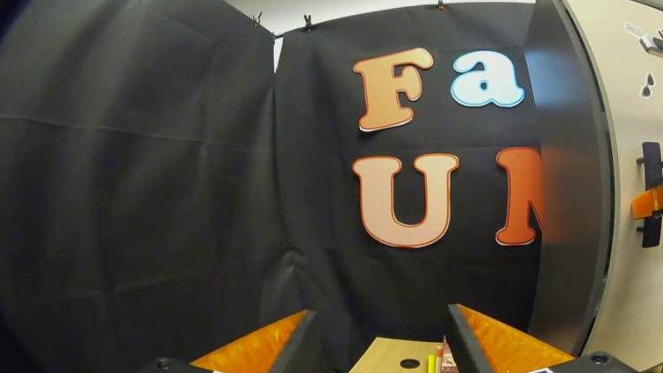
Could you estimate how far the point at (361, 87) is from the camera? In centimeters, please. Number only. 92.4
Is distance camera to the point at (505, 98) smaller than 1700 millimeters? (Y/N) Y.
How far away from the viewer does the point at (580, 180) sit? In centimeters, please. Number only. 32.7
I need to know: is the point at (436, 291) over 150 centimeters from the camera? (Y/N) N.
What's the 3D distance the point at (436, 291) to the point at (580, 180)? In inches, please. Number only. 23.2
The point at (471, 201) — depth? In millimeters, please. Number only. 724
